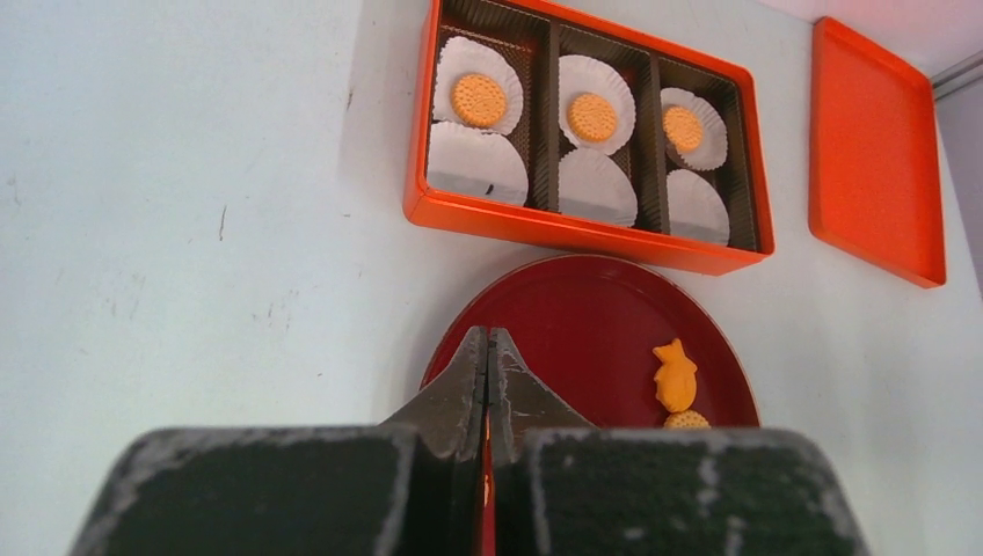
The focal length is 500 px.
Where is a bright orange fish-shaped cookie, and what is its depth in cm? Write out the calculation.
Pixel: (677, 371)
Endpoints: (673, 340), (676, 411)
Apparent size = sqrt((676 - 673)**2 + (411 - 340)**2) = 71 px
Physical size ~ 6.1 cm
Distance from the camera = focal length * physical size / apparent size = 500 * 6.1 / 71 = 43.0 cm
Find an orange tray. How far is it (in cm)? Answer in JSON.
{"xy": [875, 196], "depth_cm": 59.9}
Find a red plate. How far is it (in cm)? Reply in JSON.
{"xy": [588, 309], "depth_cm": 41.9}
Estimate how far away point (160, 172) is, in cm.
33.7
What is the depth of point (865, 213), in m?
0.58
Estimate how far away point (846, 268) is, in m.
0.55
